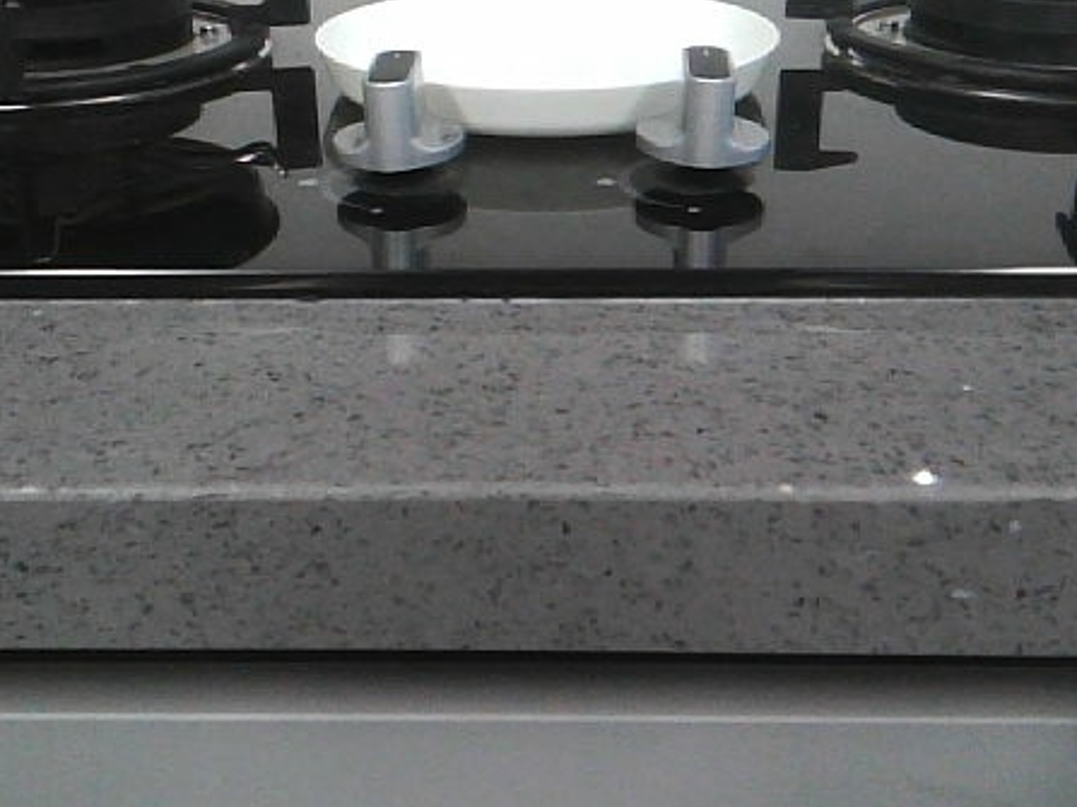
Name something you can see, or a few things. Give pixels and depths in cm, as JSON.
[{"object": "white round plate", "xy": [483, 42], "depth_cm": 55.4}, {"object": "black glass gas stove", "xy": [220, 131], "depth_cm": 83.6}]
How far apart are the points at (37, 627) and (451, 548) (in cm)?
8.9
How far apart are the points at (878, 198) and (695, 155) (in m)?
0.526
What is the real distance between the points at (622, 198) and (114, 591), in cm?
22.4
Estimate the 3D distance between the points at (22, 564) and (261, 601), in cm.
4.9
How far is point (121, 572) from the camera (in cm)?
24.1
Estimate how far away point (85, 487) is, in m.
0.235
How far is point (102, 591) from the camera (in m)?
0.243
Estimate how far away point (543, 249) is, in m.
0.864
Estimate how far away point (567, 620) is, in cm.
24.4
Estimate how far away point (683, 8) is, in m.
0.530
